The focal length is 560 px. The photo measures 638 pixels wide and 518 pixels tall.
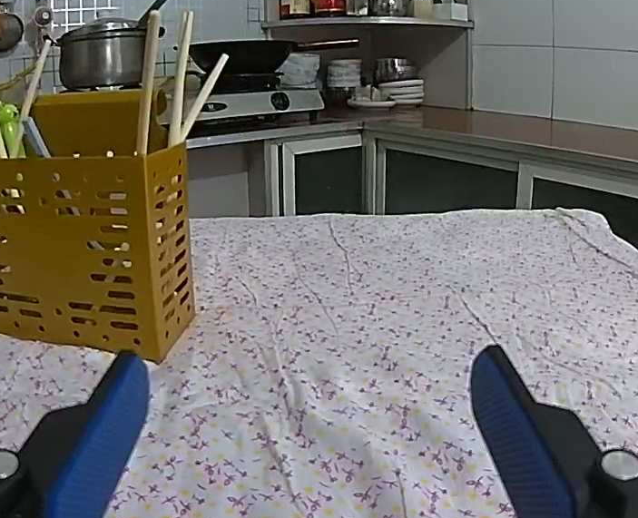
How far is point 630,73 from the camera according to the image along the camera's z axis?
1429 millimetres

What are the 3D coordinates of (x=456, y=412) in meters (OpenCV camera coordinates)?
(0.075, 0.085, 0.292)

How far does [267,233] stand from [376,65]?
1.608 metres

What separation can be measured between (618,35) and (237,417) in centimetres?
165.8

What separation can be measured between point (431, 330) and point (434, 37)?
1.842 metres

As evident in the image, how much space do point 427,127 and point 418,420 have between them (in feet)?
4.084

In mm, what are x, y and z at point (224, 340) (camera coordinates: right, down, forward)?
(-63, 56, 373)

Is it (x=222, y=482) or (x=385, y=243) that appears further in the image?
(x=385, y=243)

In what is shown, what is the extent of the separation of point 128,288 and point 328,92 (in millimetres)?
1841

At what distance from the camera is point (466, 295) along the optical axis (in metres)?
0.428

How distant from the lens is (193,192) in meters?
1.358

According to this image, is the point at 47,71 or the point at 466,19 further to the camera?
the point at 466,19

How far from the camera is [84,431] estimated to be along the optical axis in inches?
3.28

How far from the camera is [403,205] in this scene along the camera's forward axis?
1571 millimetres

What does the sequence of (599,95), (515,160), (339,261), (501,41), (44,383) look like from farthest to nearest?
(501,41) > (599,95) > (515,160) > (339,261) > (44,383)

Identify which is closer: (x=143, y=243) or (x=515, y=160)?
(x=143, y=243)

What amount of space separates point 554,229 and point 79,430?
587 mm

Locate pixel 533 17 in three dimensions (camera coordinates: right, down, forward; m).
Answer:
(0.721, -0.787, 1.636)

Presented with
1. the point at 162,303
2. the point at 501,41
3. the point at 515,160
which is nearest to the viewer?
the point at 162,303

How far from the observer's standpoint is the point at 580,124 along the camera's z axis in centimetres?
155.7

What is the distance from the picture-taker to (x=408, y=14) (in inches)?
70.27

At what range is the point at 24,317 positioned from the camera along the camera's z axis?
0.351 meters

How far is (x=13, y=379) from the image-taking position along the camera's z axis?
1.011 feet
